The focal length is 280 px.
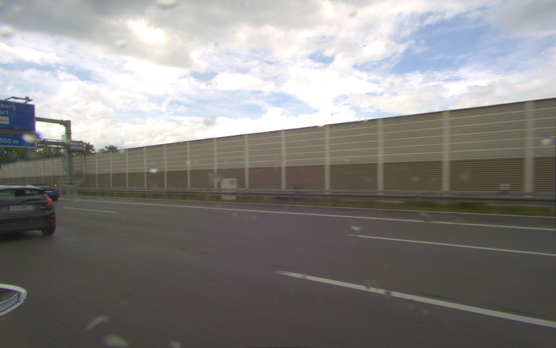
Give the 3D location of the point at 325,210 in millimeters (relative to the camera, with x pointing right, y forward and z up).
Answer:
(2468, 14853, -1559)

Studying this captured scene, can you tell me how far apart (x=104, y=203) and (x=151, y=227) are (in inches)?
521

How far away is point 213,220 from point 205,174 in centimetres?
1901

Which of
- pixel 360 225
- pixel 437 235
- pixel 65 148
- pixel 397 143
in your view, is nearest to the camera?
pixel 437 235

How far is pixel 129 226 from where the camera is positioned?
9.75m

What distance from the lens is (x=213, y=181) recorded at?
28.8 meters

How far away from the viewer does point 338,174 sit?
2173 cm

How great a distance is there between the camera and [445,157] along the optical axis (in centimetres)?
1798

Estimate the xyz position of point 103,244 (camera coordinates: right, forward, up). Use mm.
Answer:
(-4309, 6992, -1539)

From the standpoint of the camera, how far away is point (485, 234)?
814cm

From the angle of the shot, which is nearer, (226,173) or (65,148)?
(226,173)

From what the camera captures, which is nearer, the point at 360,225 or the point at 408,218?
the point at 360,225

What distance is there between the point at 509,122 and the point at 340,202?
35.2 feet

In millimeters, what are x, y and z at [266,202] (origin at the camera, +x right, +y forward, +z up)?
(-889, 20744, -1605)

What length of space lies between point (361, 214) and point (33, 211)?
37.5ft

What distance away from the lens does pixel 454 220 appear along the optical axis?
11.0 metres

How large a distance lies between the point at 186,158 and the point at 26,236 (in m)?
25.5

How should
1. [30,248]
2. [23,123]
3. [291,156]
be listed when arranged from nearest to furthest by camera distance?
[30,248] < [291,156] < [23,123]

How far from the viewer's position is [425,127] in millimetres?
18636

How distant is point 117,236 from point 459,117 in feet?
63.0

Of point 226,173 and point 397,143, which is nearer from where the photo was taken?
point 397,143

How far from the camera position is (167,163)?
32982 mm

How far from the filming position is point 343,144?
2164 centimetres
